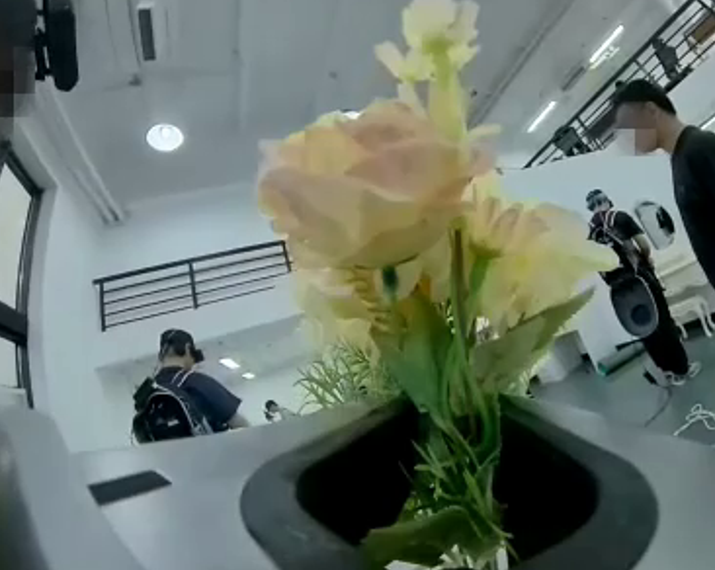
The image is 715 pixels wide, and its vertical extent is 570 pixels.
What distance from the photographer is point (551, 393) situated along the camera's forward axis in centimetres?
297.8

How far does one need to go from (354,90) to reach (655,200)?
5.277m

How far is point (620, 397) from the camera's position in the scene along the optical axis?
1823mm

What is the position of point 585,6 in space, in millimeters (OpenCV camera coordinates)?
(4199, -5805, 3220)

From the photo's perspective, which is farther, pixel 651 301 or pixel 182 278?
pixel 182 278

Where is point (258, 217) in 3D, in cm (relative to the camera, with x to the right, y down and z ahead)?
(-178.6, -115.6, 533.2)

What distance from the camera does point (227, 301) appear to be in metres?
4.596

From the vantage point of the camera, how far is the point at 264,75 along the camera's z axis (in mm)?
4419

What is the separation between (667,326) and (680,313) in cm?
93.6

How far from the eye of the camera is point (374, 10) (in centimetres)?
359.1

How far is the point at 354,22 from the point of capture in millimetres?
3760

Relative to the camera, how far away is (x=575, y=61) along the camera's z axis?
456.0 cm

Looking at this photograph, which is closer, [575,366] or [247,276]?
[575,366]

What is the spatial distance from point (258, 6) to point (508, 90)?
561.7cm

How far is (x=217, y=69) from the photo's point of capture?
4.148 m

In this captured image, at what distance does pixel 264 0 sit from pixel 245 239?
3.690 meters

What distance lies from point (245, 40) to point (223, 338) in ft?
14.776

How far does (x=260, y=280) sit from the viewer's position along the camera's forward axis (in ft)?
16.216

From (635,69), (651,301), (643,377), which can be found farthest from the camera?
(635,69)

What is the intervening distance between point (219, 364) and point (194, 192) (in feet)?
9.915

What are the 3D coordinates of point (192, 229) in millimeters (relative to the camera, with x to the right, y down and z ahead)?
(-2845, -871, 5002)

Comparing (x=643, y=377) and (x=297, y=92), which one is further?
(x=297, y=92)

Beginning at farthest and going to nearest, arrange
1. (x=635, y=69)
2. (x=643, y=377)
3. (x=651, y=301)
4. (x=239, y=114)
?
(x=239, y=114) → (x=635, y=69) → (x=643, y=377) → (x=651, y=301)
